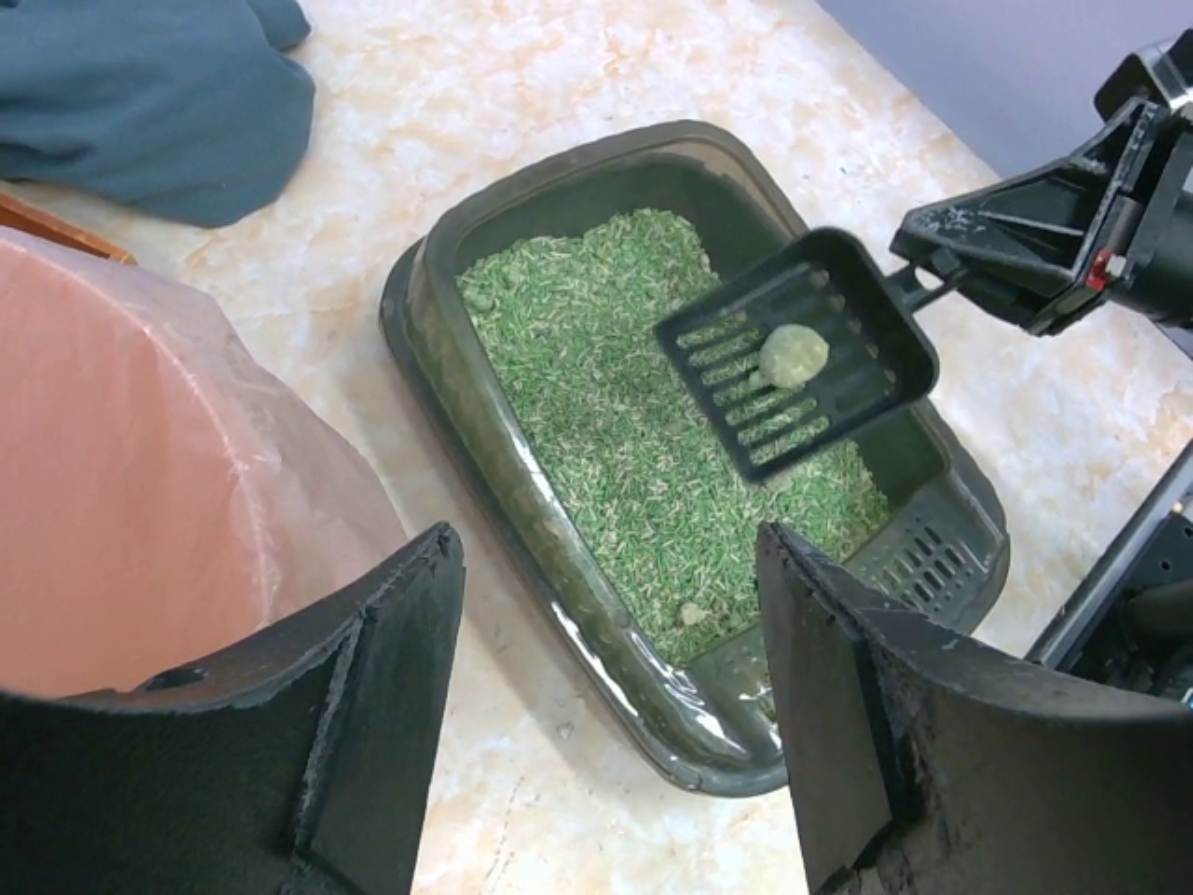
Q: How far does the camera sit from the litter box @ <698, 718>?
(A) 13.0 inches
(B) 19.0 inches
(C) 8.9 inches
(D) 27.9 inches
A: A
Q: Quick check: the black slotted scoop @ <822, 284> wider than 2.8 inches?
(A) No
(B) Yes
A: B
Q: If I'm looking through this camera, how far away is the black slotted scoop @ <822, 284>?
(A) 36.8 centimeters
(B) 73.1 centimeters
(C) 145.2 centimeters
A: A
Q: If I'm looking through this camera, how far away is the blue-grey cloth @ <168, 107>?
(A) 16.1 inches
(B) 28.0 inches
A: A
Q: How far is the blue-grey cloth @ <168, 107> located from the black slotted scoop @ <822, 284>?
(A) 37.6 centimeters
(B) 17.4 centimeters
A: A
